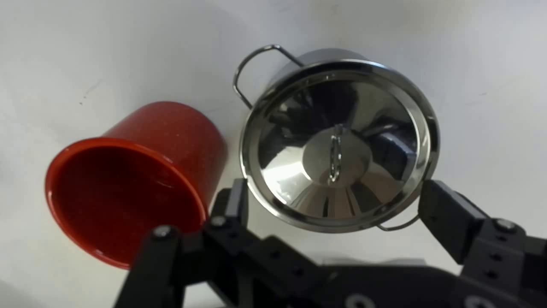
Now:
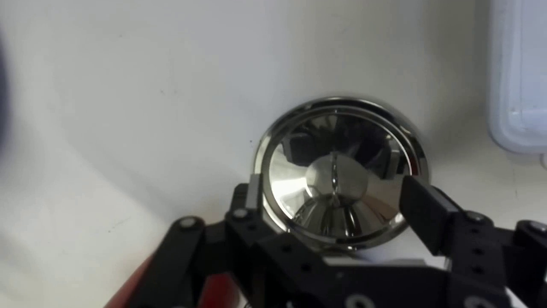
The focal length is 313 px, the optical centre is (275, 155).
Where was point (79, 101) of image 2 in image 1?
out of view
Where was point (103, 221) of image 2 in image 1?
[74, 95]
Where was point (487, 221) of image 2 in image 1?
on the gripper
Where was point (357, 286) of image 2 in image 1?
on the gripper
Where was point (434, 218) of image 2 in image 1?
on the gripper
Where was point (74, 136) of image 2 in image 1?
out of view
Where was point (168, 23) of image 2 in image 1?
out of view
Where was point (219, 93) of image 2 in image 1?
out of view
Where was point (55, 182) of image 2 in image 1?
[12, 55]
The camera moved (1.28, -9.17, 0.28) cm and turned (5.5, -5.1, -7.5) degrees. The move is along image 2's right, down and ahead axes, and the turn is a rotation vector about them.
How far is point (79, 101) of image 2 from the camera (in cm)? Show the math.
Same point in image 1: out of view, so can't triangulate
Depth by eye ≈ 21.0 cm
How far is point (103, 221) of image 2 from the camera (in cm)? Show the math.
Same point in image 1: (74, 95)
Lens distortion: small
Corrected for the turn = (74, 95) rotated by (-5.5, 5.1, 7.5) degrees = (121, 106)
Shift in y = 106 − 221 = -115 px
Pixels from centre = 106 − 155 = -49 px
Depth = (focal length × move down − pixels from centre × move ahead) ÷ shift = (313 × (-9.17) − (-49) × 0.28) ÷ (-115) = (-2870.21 − (-13.72)) ÷ (-115) = -2856.49 ÷ (-115) = 24.8 cm
